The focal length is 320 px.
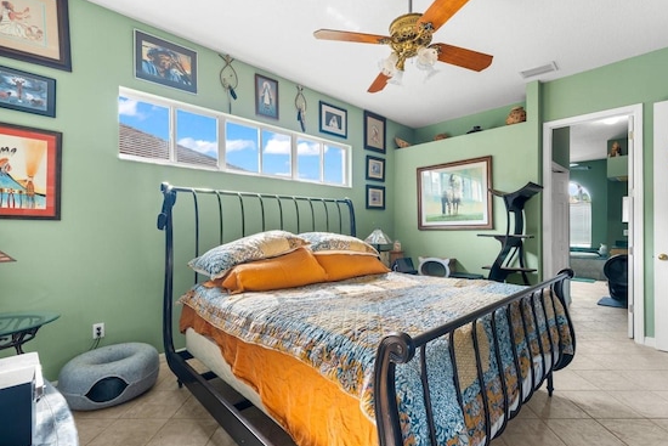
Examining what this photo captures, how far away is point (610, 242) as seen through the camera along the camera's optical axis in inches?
279

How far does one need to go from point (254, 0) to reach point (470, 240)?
140 inches

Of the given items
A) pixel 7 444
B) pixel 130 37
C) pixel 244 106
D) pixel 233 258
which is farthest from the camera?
pixel 244 106

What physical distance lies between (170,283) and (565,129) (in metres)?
5.26

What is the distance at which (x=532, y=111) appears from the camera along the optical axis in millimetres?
3600

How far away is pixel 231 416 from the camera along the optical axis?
63.6 inches

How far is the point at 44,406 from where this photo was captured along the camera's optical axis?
1.09m

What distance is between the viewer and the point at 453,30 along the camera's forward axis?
8.70 ft

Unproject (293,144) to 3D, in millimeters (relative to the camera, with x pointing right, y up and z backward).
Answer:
(-455, 911, -3754)

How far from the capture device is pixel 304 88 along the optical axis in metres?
3.81

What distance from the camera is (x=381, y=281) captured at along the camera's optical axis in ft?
8.23

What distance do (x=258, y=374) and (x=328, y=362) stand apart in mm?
564

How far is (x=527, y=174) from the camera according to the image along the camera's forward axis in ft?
12.0

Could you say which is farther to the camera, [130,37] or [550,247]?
[550,247]

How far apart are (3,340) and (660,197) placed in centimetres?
511

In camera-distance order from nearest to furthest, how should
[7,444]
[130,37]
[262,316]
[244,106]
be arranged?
[7,444] → [262,316] → [130,37] → [244,106]

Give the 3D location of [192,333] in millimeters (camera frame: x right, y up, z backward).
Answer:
(-954, -752, -2276)

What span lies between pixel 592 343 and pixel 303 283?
2910 millimetres

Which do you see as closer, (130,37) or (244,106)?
(130,37)

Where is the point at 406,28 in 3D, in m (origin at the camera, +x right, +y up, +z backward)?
(0.44, 1.17, -1.91)

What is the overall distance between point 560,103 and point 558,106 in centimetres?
3

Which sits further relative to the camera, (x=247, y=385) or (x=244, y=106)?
(x=244, y=106)

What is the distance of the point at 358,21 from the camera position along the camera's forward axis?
256cm
